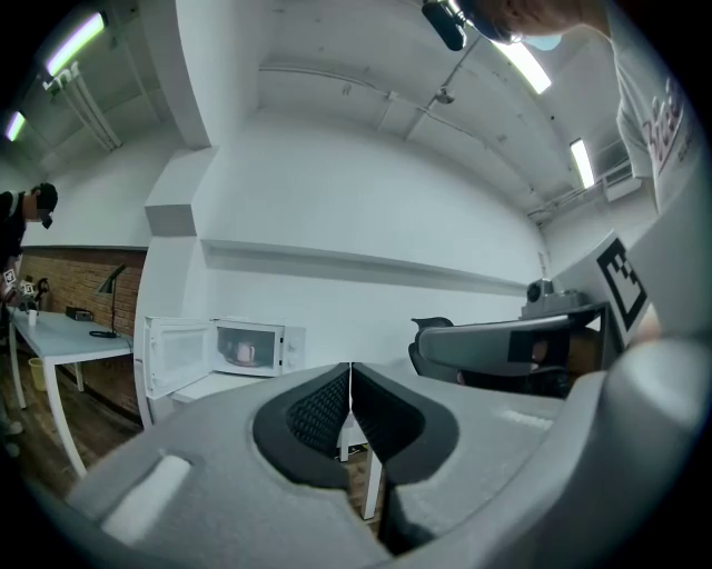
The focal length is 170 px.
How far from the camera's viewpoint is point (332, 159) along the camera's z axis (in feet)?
3.99

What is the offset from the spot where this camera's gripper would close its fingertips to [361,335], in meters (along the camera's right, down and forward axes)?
(0.038, 0.326, 1.035)

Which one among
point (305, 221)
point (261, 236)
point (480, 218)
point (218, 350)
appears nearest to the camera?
point (218, 350)

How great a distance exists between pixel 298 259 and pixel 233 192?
669mm

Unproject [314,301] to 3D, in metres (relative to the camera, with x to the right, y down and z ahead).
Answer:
(-0.269, 0.137, 1.101)

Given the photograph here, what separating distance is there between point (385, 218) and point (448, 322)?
87.7cm

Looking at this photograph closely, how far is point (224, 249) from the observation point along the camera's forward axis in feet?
3.23

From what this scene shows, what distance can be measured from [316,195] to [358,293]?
0.78 metres

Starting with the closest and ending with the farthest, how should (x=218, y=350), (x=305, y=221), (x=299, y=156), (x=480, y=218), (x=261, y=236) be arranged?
(x=218, y=350), (x=261, y=236), (x=305, y=221), (x=299, y=156), (x=480, y=218)

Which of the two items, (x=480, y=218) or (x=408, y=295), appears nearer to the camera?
(x=408, y=295)

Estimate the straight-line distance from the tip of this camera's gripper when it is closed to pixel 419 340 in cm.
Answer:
4.4

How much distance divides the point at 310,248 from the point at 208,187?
2.642 feet

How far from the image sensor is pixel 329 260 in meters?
1.19

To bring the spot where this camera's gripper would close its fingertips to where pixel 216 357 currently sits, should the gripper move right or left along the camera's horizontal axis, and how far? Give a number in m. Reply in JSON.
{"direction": "left", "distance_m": 0.649}

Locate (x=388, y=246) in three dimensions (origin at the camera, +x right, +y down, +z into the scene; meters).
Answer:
(0.247, -0.254, 1.175)

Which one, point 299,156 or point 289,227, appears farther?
point 299,156

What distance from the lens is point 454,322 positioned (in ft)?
4.64

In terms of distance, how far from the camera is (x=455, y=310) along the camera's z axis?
4.741 feet

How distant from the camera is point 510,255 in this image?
177.7cm

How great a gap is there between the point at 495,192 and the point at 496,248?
1.29 m

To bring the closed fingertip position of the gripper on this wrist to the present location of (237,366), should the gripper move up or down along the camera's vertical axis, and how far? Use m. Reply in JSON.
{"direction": "down", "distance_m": 0.342}

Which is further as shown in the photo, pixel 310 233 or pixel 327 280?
pixel 327 280

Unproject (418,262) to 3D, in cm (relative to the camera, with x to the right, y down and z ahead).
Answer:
(49.2, -14.2, 122.8)

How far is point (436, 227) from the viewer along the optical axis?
138.1cm

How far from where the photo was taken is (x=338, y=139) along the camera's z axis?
130.0 cm

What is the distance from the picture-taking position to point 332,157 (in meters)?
1.22

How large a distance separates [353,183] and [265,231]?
76.3 centimetres
